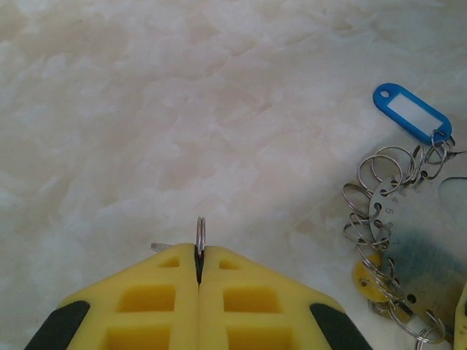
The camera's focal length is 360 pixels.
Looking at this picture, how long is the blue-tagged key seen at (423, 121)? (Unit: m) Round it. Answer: 0.05 meters
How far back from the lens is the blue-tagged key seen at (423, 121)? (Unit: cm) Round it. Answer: 21 centimeters
